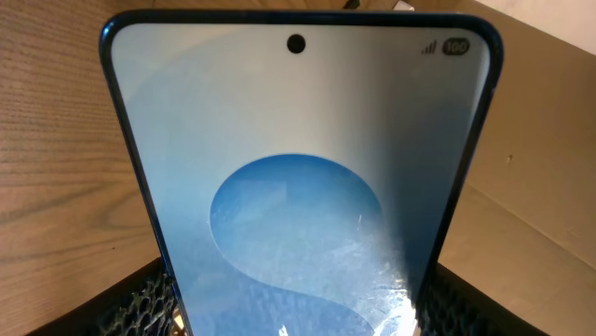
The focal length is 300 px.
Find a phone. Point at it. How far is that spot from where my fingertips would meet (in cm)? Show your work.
Where the fingertips would meet: at (297, 275), depth ≈ 9.5 cm
Phone: at (301, 115), depth ≈ 6.5 cm
Ahead = object depth − fingertip depth = 6.5 − 9.5 = -3.0 cm
Right of the fingertips ≈ 0.1 cm
Down from the fingertips ≈ -4.5 cm
Distance = √(ahead² + right² + down²) = √((-3.0)² + 0.1² + (-4.5)²) = 5.4 cm
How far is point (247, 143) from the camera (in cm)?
6.8
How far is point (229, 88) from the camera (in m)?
0.063
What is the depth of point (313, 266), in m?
0.083
